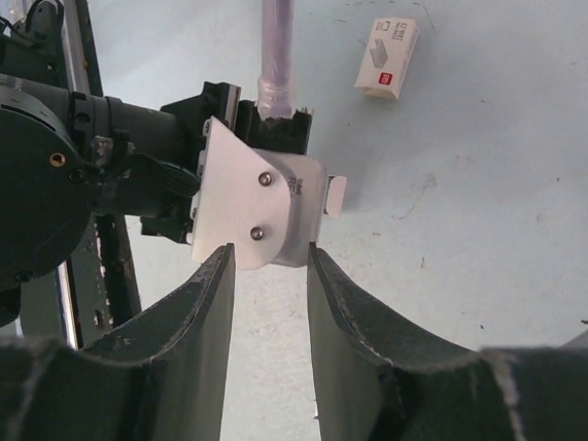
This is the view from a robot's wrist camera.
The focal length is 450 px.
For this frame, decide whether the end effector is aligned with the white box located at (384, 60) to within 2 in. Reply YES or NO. NO
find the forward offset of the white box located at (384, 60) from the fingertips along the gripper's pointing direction Approx. 199 mm.
